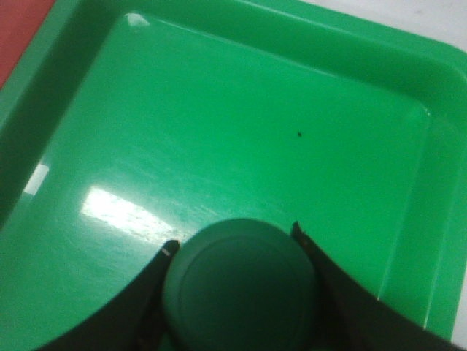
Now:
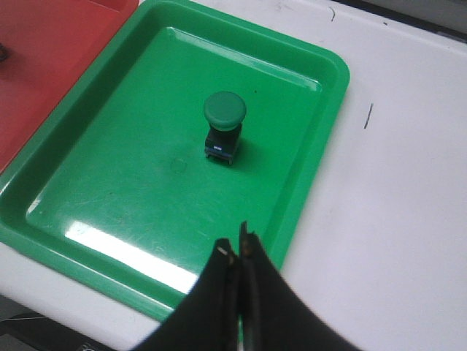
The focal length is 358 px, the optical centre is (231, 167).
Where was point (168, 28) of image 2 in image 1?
[129, 17]
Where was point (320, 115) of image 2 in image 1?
[441, 197]
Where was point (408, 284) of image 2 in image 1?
out of view
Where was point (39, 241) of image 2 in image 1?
out of view
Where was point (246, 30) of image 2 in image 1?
[275, 13]
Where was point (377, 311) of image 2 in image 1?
out of view
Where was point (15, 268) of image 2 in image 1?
out of view
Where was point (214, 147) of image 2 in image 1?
hidden
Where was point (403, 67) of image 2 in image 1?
out of view
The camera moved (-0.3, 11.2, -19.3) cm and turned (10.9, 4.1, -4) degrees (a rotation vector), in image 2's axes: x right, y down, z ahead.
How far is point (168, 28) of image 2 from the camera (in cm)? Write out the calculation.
In image 1: (129, 17)
Lens distortion: small
With the camera's turn undone = (129, 17) rotated by (-10.9, -4.1, 4) degrees = (116, 82)
Disparity in y = 82 - 28 = 54 px
Pixels from centre = 82 - 167 = -85 px
Depth = (focal length · move down - pixels from centre · move ahead) / disparity = (358 · 11.2 - (-85) · (-19.3)) / 54 = (4009.6 - 1640.5) / 54 = 2369.1 / 54 = 43.9 cm
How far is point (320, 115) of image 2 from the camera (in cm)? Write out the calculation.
In image 1: (441, 197)
Lens distortion: small
With the camera's turn undone = (441, 197) rotated by (-10.9, -4.1, 4) degrees = (410, 279)
Disparity in y = 279 - 115 = 164 px
Pixels from centre = 279 - 167 = 112 px
Depth = (focal length · move down - pixels from centre · move ahead) / disparity = (358 · 11.2 - 112 · (-19.3)) / 164 = (4009.6 - (-2161.6)) / 164 = 6171.2 / 164 = 37.6 cm
